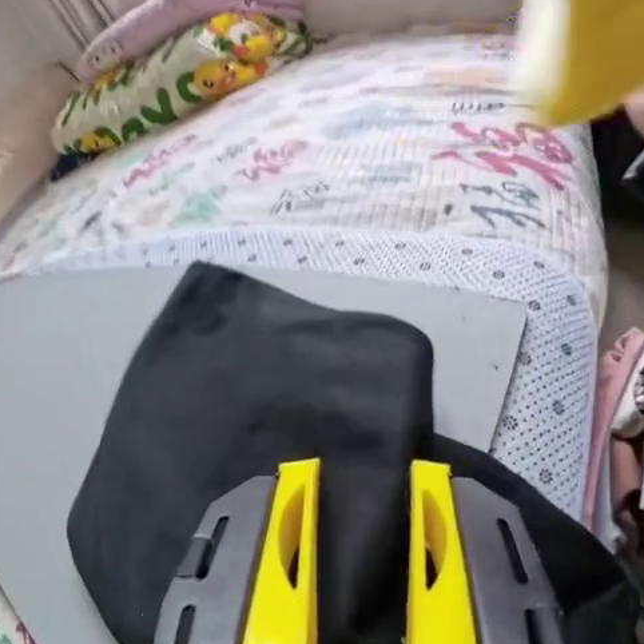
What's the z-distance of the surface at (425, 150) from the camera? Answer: Close to 0.599 m.
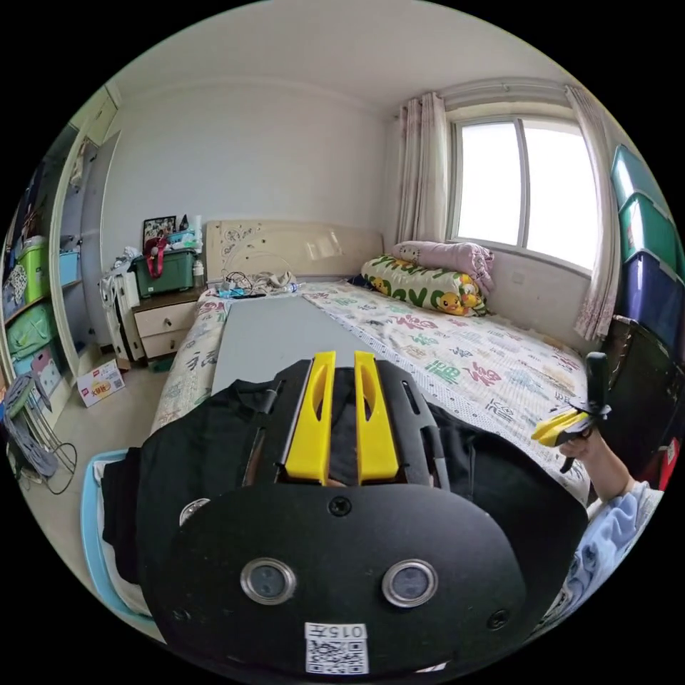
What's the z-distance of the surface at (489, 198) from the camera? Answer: Close to 1.561 m.
